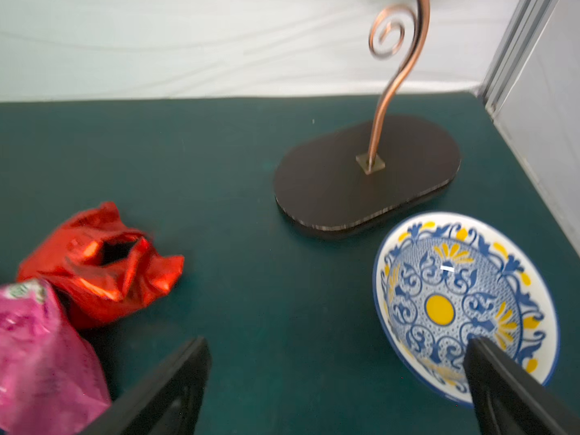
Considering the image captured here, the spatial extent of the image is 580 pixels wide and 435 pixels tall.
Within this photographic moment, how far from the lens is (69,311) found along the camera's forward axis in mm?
227

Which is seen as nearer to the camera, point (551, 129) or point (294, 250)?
point (294, 250)

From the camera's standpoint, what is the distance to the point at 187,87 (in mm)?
434

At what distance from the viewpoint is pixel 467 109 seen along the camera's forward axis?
0.39 metres

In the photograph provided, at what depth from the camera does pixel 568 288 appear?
0.23 m

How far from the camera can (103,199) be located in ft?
1.07

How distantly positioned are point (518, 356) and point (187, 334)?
9.79 inches

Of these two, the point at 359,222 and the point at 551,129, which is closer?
the point at 359,222

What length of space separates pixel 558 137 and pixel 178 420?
0.47m

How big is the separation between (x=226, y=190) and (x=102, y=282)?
0.14m

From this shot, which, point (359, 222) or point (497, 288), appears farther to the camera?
point (359, 222)

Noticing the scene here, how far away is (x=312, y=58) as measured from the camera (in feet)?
1.29

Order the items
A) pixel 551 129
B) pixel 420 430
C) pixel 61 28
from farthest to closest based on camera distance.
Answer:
pixel 61 28 > pixel 551 129 > pixel 420 430

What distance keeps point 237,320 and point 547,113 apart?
0.45 m

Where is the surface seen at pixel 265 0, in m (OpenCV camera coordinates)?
(-0.029, -0.259, 0.344)

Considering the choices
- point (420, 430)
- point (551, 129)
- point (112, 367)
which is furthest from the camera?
point (551, 129)

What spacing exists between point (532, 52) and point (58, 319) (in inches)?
23.19

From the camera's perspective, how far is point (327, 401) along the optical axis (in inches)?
7.95

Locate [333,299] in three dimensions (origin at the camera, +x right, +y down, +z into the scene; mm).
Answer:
(40, 68, 242)

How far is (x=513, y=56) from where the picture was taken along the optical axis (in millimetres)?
360

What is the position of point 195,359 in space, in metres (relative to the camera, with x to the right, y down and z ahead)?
(-0.030, 0.044, 0.097)

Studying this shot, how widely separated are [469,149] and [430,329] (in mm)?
248

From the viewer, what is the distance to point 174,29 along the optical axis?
37.5 centimetres
